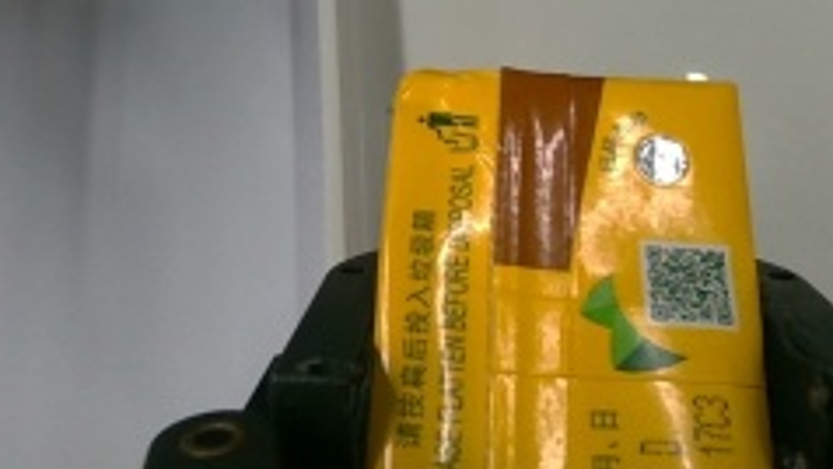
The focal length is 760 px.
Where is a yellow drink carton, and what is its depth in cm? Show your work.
Location: (565, 358)
Opposite edges: (379, 371), (761, 371)
Span in pixels = 761 - 379 = 382 px
Real span ≈ 3.9 cm
Depth = focal length · real span / span in pixels = 760 · 3.9 / 382 = 7.8 cm
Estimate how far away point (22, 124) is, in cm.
24.0
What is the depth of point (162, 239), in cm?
23.0
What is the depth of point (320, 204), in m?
0.23
